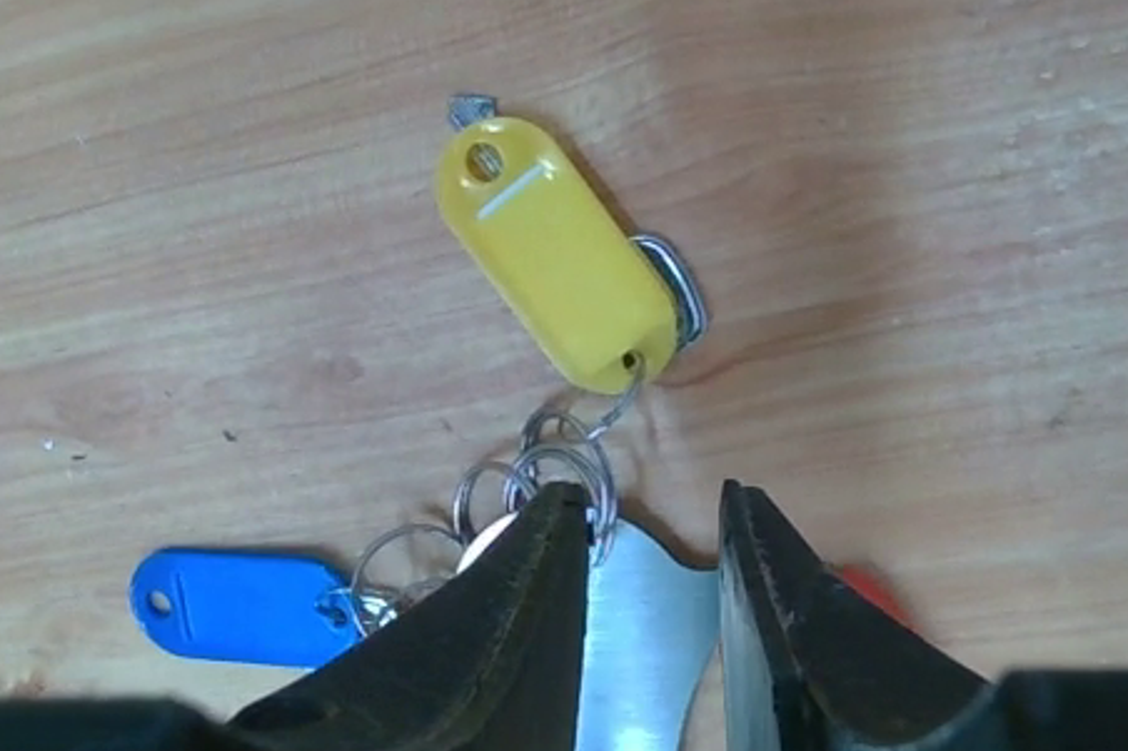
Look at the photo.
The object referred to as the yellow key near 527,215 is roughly 4.9 centimeters long.
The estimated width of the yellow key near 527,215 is 2.2 centimeters.
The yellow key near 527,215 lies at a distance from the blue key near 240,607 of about 9.6 centimeters.
